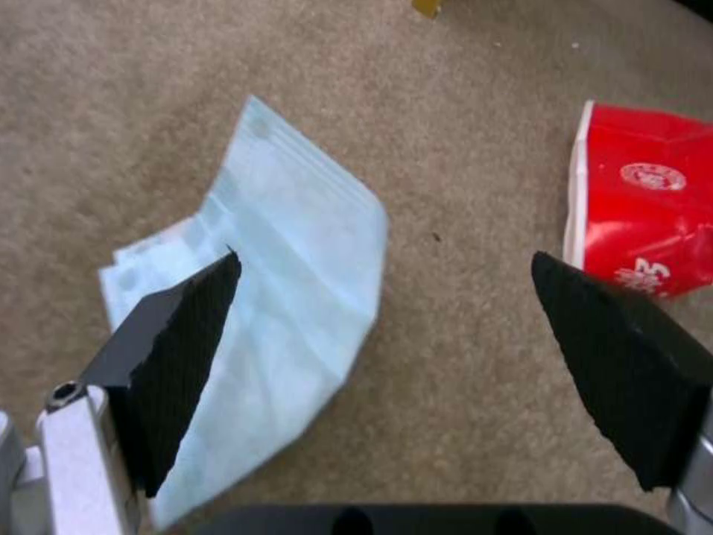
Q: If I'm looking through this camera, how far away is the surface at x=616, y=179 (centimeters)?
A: Around 24.2 cm
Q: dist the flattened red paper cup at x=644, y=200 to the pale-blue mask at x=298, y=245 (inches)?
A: Around 8.7 in
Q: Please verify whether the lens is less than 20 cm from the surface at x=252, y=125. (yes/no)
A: Yes
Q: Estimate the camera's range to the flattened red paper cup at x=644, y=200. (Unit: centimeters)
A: Around 22.8 cm
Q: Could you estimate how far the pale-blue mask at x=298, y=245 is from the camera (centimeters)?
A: Around 15.9 cm
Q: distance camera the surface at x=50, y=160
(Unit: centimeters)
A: Around 18.0 cm
